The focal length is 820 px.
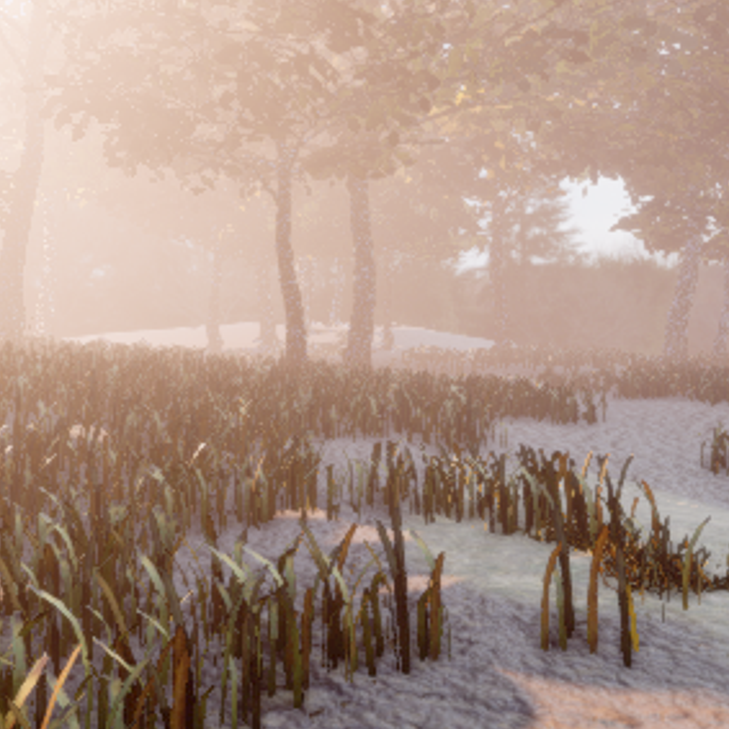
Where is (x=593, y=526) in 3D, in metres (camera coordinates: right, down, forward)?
(2.63, 1.97, 10.83)

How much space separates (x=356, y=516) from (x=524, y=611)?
189 inches

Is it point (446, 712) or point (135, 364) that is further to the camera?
point (135, 364)

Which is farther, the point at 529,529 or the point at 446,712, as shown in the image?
the point at 529,529

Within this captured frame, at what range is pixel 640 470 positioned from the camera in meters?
20.5

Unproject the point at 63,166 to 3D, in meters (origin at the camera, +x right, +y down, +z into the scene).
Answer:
(-21.02, -13.80, 54.04)

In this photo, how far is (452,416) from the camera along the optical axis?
21.6 metres

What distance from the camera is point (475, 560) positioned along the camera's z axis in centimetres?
1039

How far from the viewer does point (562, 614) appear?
740cm

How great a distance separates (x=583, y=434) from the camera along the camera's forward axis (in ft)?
84.2

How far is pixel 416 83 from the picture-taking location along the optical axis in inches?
1219

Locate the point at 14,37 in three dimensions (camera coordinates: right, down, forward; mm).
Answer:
(-20427, -19097, 44711)

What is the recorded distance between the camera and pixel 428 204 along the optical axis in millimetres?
70001

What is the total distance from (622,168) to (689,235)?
231 inches

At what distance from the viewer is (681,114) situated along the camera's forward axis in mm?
53611

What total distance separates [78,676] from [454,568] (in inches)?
192

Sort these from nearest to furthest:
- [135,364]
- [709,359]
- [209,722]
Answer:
1. [209,722]
2. [135,364]
3. [709,359]

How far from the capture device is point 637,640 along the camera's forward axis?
7.49 metres

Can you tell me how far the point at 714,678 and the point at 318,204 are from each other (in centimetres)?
5666

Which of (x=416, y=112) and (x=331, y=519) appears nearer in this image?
(x=331, y=519)

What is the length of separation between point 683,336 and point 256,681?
57201 mm

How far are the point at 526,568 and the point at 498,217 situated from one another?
56.8 meters

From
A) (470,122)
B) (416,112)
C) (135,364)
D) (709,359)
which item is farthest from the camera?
(709,359)
